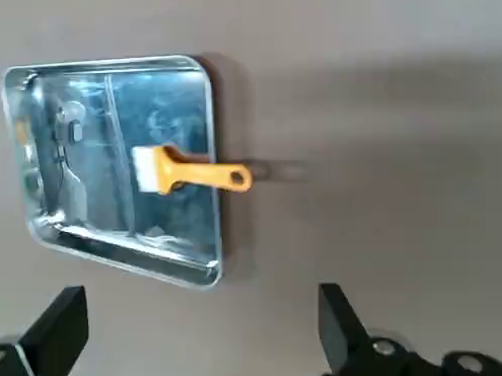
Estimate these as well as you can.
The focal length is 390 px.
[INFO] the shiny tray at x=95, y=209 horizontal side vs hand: left
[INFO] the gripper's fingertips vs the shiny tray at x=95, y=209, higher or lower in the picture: lower
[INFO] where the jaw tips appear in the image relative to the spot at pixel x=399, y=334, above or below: above
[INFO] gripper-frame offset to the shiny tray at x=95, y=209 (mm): 137 left, then 44 down, then 271 forward
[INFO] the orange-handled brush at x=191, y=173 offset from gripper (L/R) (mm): 22 left
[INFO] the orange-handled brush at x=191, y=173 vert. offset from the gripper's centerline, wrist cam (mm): 14 up
